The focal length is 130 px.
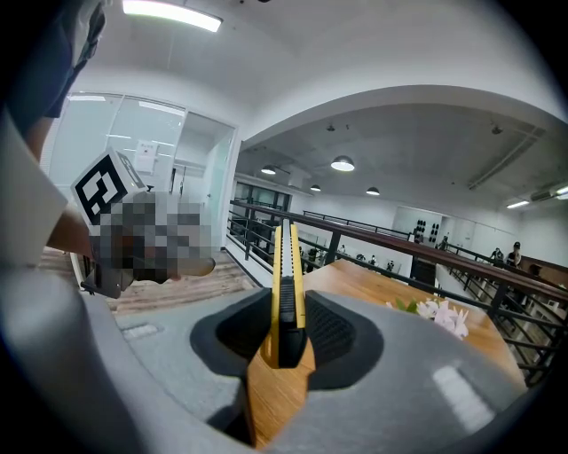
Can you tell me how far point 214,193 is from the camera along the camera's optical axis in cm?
261.3

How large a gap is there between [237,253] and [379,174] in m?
5.915

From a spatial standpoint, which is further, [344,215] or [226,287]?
[344,215]

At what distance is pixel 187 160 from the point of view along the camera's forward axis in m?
3.490

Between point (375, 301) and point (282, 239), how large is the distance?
53.6 cm

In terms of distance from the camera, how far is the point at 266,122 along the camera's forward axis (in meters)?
1.773

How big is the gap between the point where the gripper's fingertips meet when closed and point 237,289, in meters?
1.678

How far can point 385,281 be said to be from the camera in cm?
59.8

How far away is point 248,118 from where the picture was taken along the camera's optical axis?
7.146 feet

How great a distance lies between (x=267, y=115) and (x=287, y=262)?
244.1 cm

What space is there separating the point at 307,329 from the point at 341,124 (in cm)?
396.8

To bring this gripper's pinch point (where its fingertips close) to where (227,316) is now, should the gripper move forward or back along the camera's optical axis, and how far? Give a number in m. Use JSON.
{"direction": "back", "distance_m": 0.048}

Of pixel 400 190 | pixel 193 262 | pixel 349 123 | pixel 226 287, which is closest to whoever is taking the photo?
pixel 193 262

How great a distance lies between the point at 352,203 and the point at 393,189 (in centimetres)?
194.0

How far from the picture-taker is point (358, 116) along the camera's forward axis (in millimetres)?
2337

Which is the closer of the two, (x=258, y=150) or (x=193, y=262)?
(x=193, y=262)

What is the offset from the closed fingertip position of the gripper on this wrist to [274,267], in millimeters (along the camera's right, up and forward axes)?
(-5, 10, 23)

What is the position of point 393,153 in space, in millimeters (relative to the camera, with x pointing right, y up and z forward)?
(3299, 2170, 3181)

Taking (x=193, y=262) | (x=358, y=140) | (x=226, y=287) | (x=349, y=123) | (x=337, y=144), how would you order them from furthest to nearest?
(x=337, y=144)
(x=358, y=140)
(x=349, y=123)
(x=226, y=287)
(x=193, y=262)

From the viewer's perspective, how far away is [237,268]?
6.456ft

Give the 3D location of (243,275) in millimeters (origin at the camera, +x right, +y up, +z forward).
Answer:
(-627, -750, 1824)

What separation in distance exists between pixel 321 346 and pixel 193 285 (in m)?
1.816

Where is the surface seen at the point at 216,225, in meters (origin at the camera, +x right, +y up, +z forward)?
(-1.349, -0.032, 2.412)

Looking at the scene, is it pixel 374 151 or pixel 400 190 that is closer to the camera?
pixel 374 151

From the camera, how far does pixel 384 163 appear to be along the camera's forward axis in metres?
3.852

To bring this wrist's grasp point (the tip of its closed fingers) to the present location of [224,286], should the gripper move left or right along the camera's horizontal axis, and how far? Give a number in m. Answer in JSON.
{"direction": "left", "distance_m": 0.752}

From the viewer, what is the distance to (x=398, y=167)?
12.186 feet
